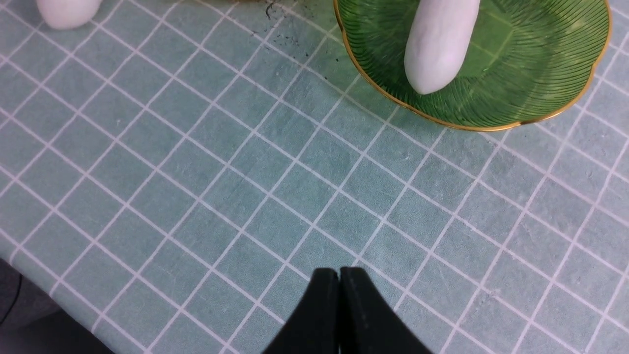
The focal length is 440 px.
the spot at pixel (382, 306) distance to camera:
9.3 cm
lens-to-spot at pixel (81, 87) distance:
44.5 cm
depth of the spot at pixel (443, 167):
41.9 cm
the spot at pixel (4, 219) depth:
40.6 cm
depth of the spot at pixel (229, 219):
40.5 cm
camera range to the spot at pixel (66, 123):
43.4 cm
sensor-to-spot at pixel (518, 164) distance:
41.9 cm
